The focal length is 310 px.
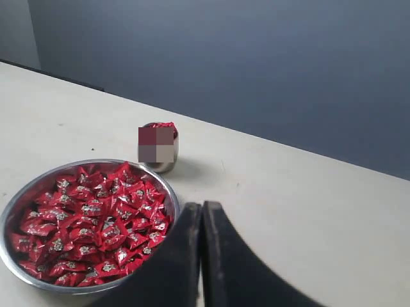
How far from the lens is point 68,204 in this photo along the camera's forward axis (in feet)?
1.561

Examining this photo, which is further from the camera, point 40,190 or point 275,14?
point 275,14

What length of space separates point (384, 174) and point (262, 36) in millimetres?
475

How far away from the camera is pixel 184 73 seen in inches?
40.81

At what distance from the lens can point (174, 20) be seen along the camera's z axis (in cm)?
95.5

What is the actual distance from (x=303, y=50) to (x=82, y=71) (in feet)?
2.678

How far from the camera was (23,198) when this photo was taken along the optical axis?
1.487 feet

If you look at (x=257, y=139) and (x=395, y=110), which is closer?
(x=257, y=139)

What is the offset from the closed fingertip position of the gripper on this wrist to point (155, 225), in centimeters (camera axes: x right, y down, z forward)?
(-6.8, 8.9, 33.2)

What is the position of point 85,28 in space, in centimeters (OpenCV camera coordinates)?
(-40.7, -38.7, 109.9)

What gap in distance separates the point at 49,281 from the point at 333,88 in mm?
815

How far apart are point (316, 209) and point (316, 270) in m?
0.125

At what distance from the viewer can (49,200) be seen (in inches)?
18.66

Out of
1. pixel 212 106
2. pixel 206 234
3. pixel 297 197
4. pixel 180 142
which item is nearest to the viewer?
pixel 206 234

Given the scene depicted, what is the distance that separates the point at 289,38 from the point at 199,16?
266 millimetres

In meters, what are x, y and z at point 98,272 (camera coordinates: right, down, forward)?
(-0.130, 0.163, 0.393)

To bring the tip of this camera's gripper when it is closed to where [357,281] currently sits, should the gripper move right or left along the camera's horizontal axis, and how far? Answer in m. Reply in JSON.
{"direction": "right", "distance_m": 0.217}

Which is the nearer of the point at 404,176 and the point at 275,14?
the point at 275,14

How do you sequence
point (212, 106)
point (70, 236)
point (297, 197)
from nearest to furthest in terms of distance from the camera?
point (70, 236) → point (297, 197) → point (212, 106)

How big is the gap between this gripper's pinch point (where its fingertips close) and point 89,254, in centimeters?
34.4

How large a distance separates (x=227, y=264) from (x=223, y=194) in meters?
0.486

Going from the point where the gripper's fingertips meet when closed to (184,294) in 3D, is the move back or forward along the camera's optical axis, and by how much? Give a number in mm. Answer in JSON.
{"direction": "back", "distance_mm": 58}

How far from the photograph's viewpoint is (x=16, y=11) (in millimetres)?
1170

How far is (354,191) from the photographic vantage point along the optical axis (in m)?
0.609

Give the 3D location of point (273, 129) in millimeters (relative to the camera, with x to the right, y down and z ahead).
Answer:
(227, -37, 1026)

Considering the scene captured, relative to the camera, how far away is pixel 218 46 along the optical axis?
0.945 meters

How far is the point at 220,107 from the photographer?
3.456 ft
